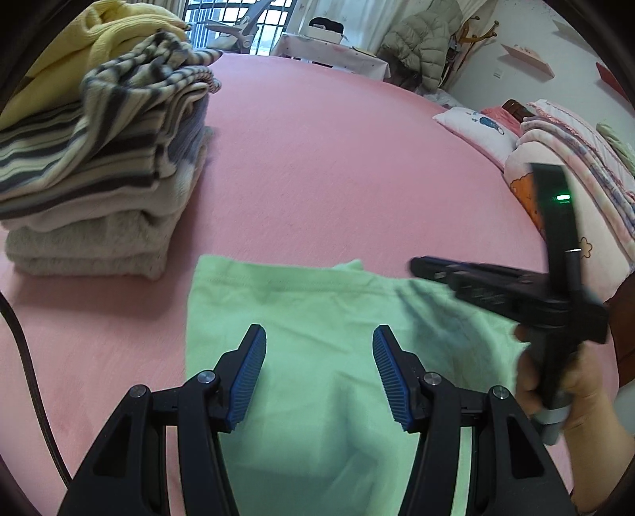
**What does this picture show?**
A light green piece of fabric lies on a pink bed near a stack of folded clothes, with black gripper jaws in front and a hand holding a black device on the right.

**Between the spot at 340,364 and the light green garment at 318,314, how far is it?**
About 4.3 cm

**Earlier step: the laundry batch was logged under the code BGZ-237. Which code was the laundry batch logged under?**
The laundry batch was logged under the code BGZ-237.

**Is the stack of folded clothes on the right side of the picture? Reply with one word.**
No

**What margin of depth does the spot at 464,101 have over the spot at 303,272?**
About 120.6 cm

**Can you tell me whether the spot at 305,60 or the light green garment at 318,314 is closer to the camera?**
The light green garment at 318,314

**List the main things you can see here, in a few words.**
Folded clothes, green fabric, pink bed, pillows, black grippers, hand

**From the viewpoint of this shot, is the spot at 340,364 under 40 cm away? Yes or no?**
Yes

